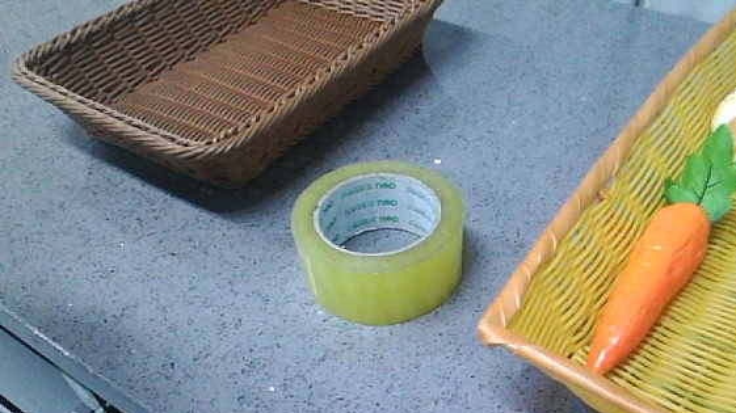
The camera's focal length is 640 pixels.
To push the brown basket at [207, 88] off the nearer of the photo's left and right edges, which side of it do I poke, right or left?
right
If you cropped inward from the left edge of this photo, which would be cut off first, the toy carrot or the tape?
the tape
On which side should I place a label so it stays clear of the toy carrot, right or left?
left
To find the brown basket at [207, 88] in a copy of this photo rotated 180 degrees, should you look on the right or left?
right
